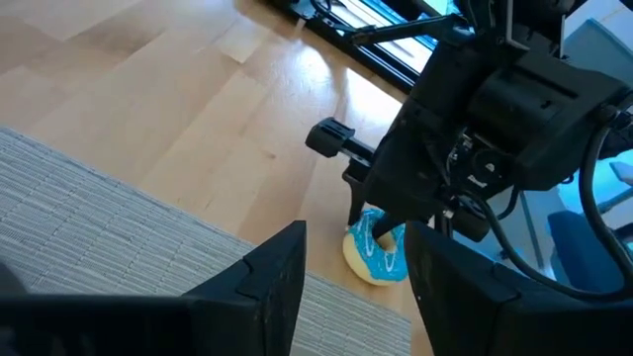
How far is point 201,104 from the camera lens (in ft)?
1.155

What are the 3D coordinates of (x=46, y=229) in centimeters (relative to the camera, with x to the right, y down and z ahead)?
(-19.1, 3.4, 22.2)

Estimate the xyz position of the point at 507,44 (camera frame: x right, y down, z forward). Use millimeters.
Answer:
(119, -86, 200)

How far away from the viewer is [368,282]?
33.2 centimetres

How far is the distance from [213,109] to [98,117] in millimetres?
110

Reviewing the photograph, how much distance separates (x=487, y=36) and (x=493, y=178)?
9.2 centimetres

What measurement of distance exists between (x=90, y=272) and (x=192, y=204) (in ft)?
0.296

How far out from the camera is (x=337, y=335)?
0.284 m

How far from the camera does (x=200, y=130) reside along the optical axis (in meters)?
0.333

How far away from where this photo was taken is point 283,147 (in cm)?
37.7

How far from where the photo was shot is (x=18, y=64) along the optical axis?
0.277 metres

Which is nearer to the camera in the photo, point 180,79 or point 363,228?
point 363,228

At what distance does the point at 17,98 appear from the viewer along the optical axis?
26.1cm

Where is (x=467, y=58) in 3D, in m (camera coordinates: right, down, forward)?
(0.102, -0.084, 0.219)

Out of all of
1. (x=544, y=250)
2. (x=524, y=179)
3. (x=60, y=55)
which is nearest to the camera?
(x=524, y=179)

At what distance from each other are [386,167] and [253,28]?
0.363m

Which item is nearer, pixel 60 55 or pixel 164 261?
pixel 164 261

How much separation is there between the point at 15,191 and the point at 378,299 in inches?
12.43

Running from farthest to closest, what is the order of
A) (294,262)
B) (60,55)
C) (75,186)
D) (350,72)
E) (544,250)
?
(544,250) → (350,72) → (60,55) → (75,186) → (294,262)

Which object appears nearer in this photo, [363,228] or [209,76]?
[363,228]

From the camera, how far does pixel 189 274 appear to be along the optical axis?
0.251 metres

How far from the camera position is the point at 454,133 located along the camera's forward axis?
0.232 metres

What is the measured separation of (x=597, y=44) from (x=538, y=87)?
94.30 inches
